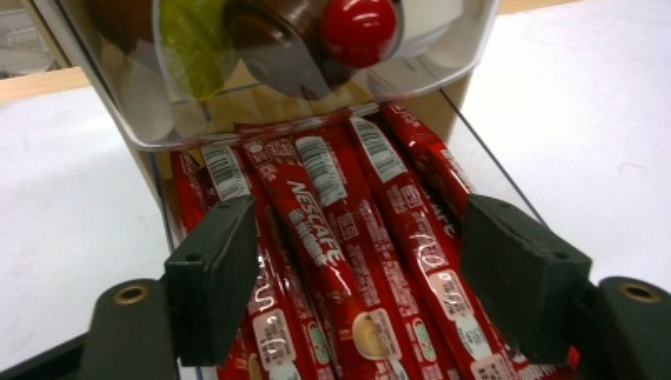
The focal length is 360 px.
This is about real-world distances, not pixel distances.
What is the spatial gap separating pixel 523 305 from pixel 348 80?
77 millimetres

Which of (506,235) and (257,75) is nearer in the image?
(506,235)

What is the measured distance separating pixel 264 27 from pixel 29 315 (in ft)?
0.622

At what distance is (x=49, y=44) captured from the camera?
1.321 meters

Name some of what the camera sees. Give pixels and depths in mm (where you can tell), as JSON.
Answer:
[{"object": "red knob", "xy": [359, 24], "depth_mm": 79}, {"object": "clear tray", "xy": [488, 164]}, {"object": "sticks", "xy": [346, 260]}]

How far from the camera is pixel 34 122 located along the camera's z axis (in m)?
0.277

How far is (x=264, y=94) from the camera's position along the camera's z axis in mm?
109

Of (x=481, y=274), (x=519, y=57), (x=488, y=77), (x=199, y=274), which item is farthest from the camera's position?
(x=519, y=57)

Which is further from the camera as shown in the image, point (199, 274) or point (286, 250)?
point (286, 250)

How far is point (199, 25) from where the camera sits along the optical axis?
95mm

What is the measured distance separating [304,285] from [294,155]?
5.6cm

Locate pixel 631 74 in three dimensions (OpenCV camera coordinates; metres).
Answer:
(0.265, -0.104, 0.325)

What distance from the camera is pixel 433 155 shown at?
0.147 metres

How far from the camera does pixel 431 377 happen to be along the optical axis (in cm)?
11.4

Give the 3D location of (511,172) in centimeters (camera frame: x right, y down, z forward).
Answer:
(11.8, -1.2, 24.3)

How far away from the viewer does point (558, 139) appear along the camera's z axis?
0.266m

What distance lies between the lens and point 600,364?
0.061 metres

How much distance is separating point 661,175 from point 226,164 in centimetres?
27.9
